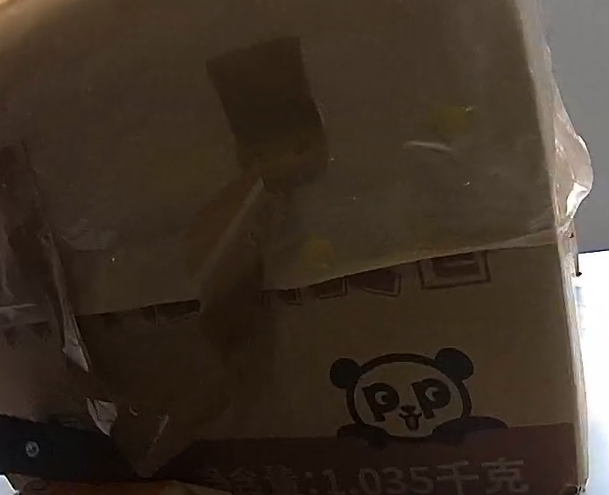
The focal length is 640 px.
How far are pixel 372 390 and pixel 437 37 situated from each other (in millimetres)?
111

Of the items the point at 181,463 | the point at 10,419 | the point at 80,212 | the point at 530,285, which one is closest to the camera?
the point at 530,285

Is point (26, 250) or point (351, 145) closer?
point (351, 145)

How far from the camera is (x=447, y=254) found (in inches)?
7.08

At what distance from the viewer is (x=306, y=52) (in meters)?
0.174

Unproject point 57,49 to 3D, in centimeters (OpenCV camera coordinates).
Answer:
(-8.3, -6.6, 19.8)

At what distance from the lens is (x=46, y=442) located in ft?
0.705

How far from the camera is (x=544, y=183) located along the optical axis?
0.166 m

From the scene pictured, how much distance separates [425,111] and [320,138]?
1.20 inches

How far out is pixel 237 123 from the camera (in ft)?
0.621

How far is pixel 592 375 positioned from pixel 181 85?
0.212m

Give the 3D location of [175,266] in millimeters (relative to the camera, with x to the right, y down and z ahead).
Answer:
(-43, 5, 215)

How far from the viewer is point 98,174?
214 millimetres

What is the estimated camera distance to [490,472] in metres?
0.200

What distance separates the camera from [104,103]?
202 mm

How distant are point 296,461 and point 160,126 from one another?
12.5cm

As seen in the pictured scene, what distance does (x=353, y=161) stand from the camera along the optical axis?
0.181m

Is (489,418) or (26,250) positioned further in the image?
(26,250)

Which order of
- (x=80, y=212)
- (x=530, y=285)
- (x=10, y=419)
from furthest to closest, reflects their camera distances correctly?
1. (x=80, y=212)
2. (x=10, y=419)
3. (x=530, y=285)

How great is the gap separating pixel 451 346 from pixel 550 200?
54 mm

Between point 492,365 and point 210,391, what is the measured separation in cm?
10.1

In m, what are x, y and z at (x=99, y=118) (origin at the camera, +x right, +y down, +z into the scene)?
(-0.068, -0.043, 0.205)

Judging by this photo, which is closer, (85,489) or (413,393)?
(413,393)
